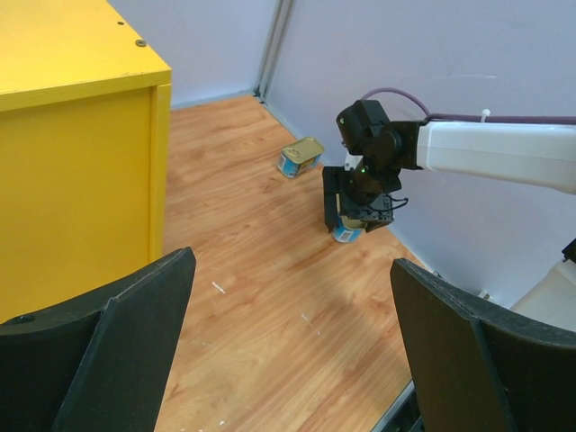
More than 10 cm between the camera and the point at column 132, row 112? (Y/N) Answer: Y.
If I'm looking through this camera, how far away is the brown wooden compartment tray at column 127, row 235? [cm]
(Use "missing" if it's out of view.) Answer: missing
